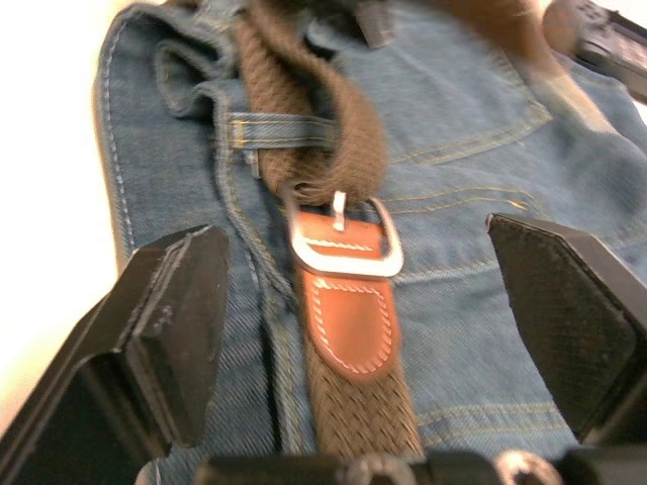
sensor-to-silver buckle at column 344, row 253 distance (meters) ... 0.127
the spot at pixel column 298, row 78 observed depth (meters) ... 0.149
the spot at pixel column 449, row 202–the silver buckle at column 344, row 253 distance (meters) ... 0.083
estimated depth of the spot at pixel column 462, row 64 (meters) ... 0.266
farther from lens, the spot at pixel column 61, row 125 or the spot at pixel column 449, row 202 ... spot at pixel column 449, row 202
